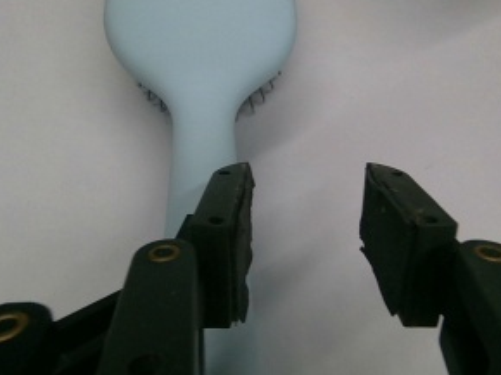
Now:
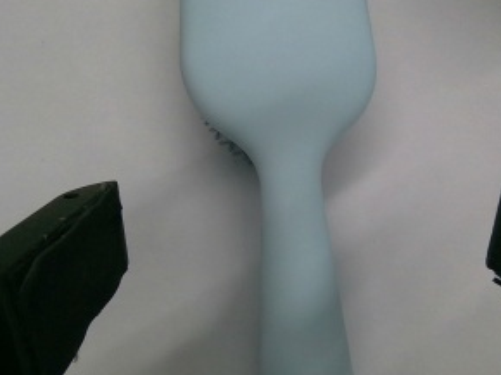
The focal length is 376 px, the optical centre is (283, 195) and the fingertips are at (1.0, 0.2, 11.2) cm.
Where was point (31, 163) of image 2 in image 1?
out of view
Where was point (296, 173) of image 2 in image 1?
[206, 116]
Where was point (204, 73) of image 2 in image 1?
[122, 22]
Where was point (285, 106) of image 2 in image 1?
[200, 55]
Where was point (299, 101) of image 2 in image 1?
[214, 51]
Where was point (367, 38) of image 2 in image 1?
[289, 1]
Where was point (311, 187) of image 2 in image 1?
[221, 129]
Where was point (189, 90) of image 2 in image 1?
[109, 41]
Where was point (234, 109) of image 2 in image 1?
[149, 56]
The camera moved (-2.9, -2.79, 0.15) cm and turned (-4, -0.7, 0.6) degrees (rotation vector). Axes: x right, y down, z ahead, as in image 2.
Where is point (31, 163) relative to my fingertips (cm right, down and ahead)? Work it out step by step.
Match in image 1: out of view, so can't triangulate
Estimated depth ≈ 14.7 cm
Right of the camera = (x − centre x) × depth ÷ focal length = (31 − 283) × 14.7 ÷ 376 = -9.9 cm
Down from the camera = (y − centre y) × depth ÷ focal length = (163 − 195) × 14.7 ÷ 376 = -1.3 cm
From the fingertips = (right, down, depth) − fingertips = (-9.9, -1.3, 14.7) − (1.0, 0.2, 11.2) = (-10.9, -1.5, 3.5) cm
Between the fingers? no
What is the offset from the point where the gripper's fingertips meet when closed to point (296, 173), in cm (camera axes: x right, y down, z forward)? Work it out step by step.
Match in image 1: (206, 116)
Lens distortion: small
Corrected for the turn = (206, 116) rotated by (4, 0.7, -0.6) degrees = (209, 89)
Shift in x = 209 − 296 = -87 px
Pixels from centre = 209 − 283 = -74 px
Depth = (focal length × move right − pixels from centre × move ahead) ÷ shift = (376 × (-2.9) − (-74) × 0.15) ÷ (-87) = (-1090.4 − (-11.1)) ÷ (-87) = -1079.3 ÷ (-87) = 12.4 cm
Right of the camera = (x − centre x) × depth ÷ focal length = (296 − 283) × 12.4 ÷ 376 = 0.4 cm
Down from the camera = (y − centre y) × depth ÷ focal length = (173 − 195) × 12.4 ÷ 376 = -0.7 cm
From the fingertips = (right, down, depth) − fingertips = (0.4, -0.7, 12.4) − (1.0, 0.2, 11.2) = (-0.6, -0.9, 1.2) cm
Between the fingers? maybe
